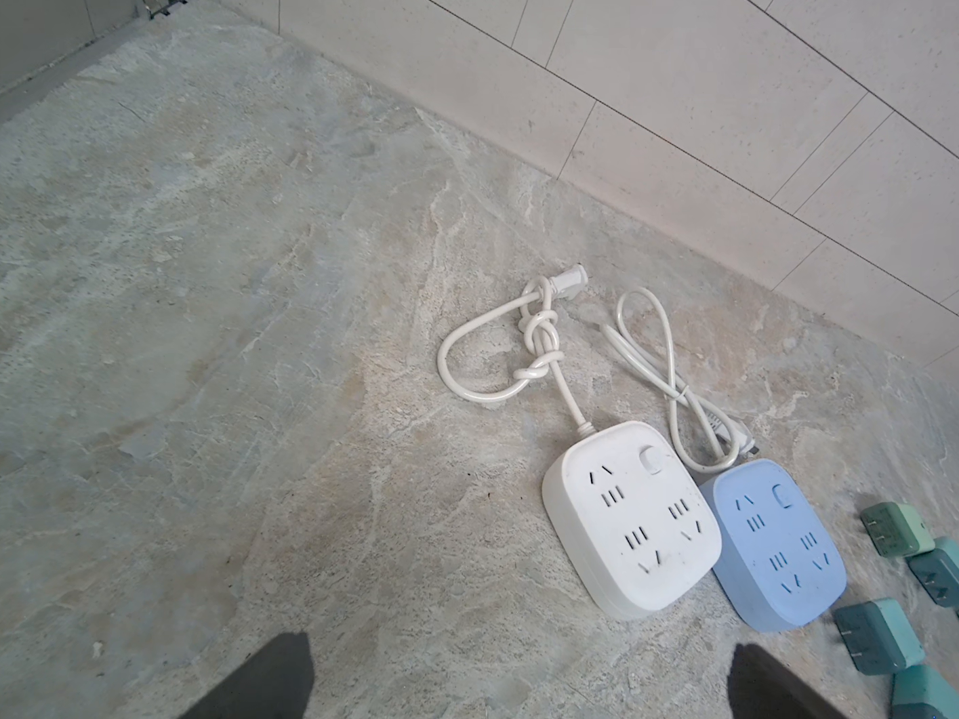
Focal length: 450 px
Prompt: Say whether the white socket block is less than 40 cm from the pincer tips.
Response: Yes.

